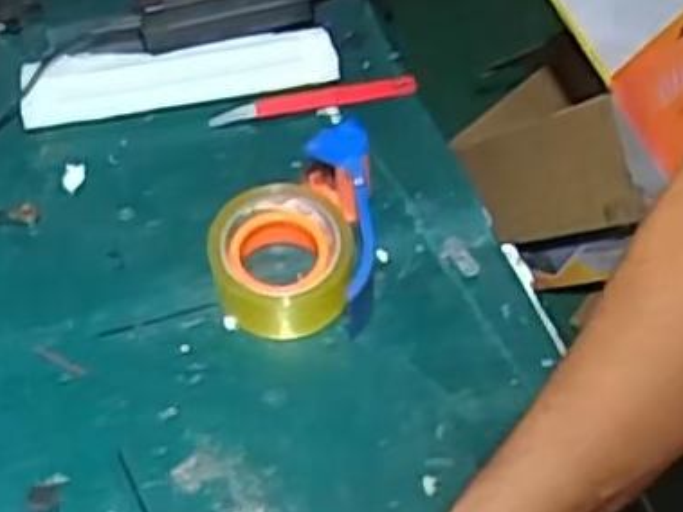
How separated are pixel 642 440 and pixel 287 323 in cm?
29.1

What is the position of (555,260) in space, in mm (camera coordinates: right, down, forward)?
(301, 6, 1605)

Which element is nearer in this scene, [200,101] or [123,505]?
[123,505]

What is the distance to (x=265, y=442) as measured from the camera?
715 mm

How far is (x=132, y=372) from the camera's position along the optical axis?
74.6cm

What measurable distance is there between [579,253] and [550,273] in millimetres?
76

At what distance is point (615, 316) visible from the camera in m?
0.504

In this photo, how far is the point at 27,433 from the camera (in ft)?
2.342

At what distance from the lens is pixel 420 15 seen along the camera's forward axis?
2090 millimetres

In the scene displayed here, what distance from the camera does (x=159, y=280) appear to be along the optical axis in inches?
30.98

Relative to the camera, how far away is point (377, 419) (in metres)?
0.726

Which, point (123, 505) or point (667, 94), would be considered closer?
point (123, 505)

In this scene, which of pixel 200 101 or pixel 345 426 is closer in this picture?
pixel 345 426

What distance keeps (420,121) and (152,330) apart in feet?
0.941

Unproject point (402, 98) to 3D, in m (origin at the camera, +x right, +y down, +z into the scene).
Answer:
(0.050, -0.130, 0.909)

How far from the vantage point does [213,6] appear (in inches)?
35.67

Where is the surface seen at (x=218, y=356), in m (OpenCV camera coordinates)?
(-0.085, 0.069, 0.755)

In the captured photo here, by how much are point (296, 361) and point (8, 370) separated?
20.0cm

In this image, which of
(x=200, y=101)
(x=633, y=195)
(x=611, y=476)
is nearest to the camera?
(x=611, y=476)

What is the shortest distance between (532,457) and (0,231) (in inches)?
18.07

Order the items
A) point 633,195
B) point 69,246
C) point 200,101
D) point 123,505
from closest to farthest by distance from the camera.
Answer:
point 123,505
point 69,246
point 200,101
point 633,195

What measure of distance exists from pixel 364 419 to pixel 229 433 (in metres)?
0.089

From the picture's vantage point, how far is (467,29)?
2.064 m
